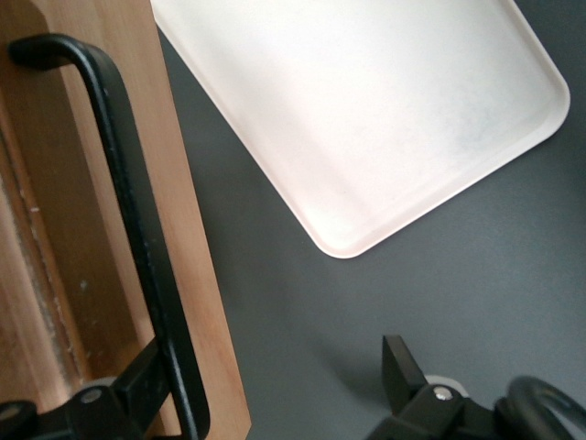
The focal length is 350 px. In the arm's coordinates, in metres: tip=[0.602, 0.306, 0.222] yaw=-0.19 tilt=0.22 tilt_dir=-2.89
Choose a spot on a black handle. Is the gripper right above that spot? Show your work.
Black handle: pixel (137, 237)
Where the gripper would land: (333, 221)
Offset right in the image ≈ -0.038 m
Offset up in the image ≈ 0.055 m (measured parallel to the ground, though from here the point appears below the landing spot)
Image right, in the arm's axes = (cos(yaw), sin(yaw)) = (cos(-0.19), sin(-0.19)) = (0.982, -0.189)
Image up, in the arm's axes = (-sin(yaw), cos(yaw)) = (0.189, 0.982)
Move = offset right × image right + offset up × image up = -0.038 × (0.982, -0.189) + 0.055 × (0.189, 0.982) = (-0.027, 0.061) m
Goal = tip + move = (0.602, 0.306) + (-0.027, 0.061) = (0.575, 0.367) m
Length of the move = √((-0.027)² + 0.061²) = 0.067 m
Lined up (within 0.02 m)? 0.067 ≥ 0.02, so no
